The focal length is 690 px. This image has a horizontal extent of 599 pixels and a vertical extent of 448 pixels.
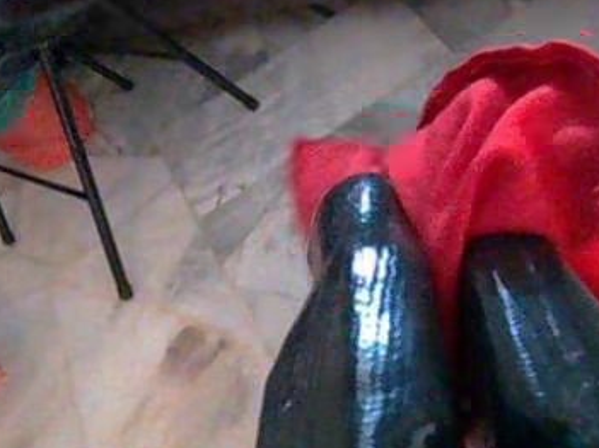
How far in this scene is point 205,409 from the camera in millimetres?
981

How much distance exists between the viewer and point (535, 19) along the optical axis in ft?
3.497

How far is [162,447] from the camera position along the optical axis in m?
0.988

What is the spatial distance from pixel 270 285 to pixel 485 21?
56.6 cm

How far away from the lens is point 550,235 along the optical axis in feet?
0.239

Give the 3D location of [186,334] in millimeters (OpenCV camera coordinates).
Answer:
(-169, 169, 1069)

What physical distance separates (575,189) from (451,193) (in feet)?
0.048

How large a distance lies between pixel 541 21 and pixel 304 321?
1114mm

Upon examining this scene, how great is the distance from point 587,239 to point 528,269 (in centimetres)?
1.7

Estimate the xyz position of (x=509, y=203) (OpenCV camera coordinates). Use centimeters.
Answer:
(2.3, -0.2, 7.2)

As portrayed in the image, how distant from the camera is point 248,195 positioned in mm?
1156

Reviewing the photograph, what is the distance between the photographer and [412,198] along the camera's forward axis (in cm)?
7.9

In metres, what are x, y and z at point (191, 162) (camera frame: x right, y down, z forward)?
(-0.196, -0.115, 1.297)

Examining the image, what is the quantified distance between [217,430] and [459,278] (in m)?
0.936

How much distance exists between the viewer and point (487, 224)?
7.2cm

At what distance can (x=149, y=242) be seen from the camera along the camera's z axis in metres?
1.235

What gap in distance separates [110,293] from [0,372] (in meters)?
0.254

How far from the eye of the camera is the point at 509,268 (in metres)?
0.066
